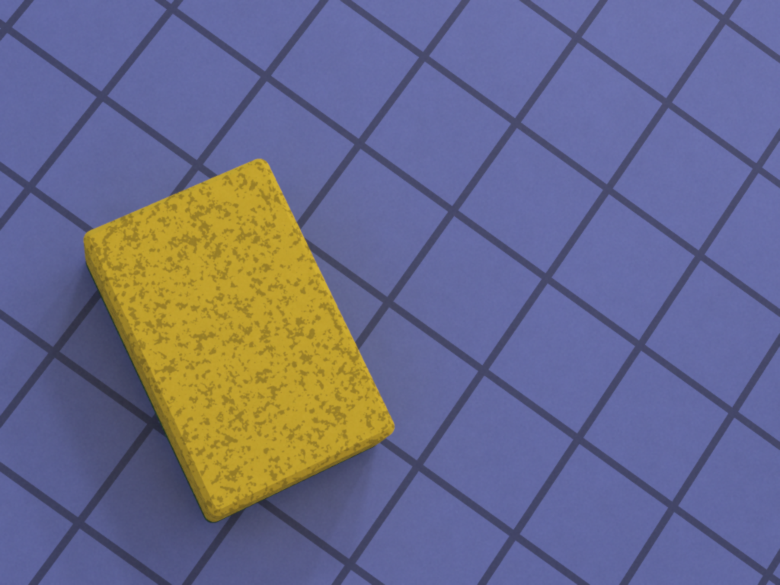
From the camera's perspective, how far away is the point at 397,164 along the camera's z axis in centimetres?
60.7

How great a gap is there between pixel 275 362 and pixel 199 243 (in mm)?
46

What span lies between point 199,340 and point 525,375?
122 millimetres

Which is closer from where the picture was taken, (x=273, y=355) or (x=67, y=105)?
(x=273, y=355)

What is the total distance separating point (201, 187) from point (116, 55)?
74 millimetres

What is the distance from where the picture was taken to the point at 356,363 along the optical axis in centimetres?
55.2

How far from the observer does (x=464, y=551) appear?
583 millimetres

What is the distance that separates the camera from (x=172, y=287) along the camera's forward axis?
547 millimetres

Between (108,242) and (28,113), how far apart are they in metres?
0.072

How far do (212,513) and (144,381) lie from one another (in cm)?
5.3

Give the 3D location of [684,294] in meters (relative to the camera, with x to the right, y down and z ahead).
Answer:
(0.106, 0.001, 0.614)

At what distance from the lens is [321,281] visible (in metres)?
0.556

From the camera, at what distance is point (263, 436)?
54.2cm

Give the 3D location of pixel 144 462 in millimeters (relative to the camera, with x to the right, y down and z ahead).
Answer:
(-83, 57, 573)

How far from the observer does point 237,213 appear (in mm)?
555

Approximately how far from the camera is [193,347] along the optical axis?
0.545 metres

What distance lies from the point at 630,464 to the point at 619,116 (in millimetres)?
128

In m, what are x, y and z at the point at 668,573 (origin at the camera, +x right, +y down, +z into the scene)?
(0.097, 0.098, 0.593)

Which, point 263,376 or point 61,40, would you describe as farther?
point 61,40

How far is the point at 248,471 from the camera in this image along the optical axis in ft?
1.771
